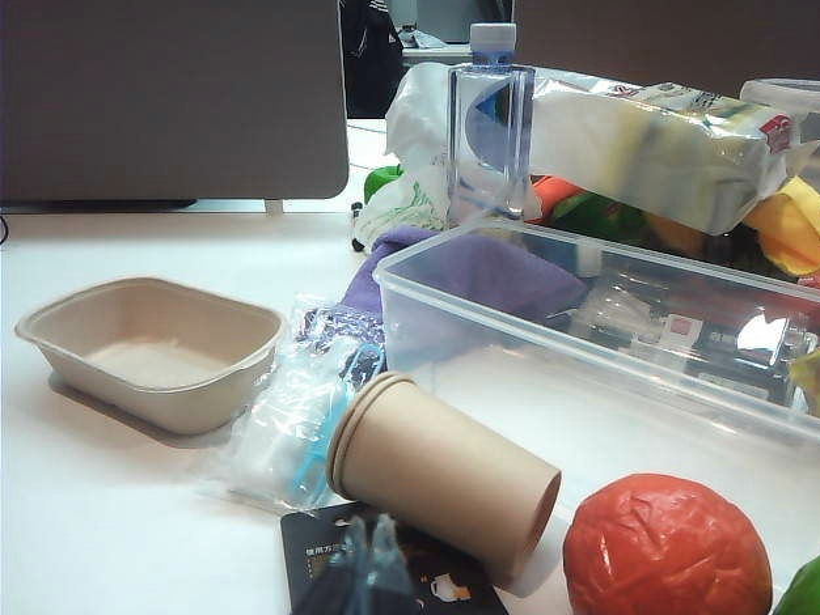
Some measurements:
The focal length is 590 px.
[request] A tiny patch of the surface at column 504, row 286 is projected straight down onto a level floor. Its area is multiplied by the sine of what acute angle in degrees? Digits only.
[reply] 1
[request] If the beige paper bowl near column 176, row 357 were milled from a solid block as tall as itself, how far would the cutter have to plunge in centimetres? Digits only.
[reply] 5
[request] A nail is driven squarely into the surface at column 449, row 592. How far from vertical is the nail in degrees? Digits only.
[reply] 6
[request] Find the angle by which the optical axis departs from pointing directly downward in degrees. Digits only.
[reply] 63
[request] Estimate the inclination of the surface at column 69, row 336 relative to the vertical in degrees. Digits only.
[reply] 11
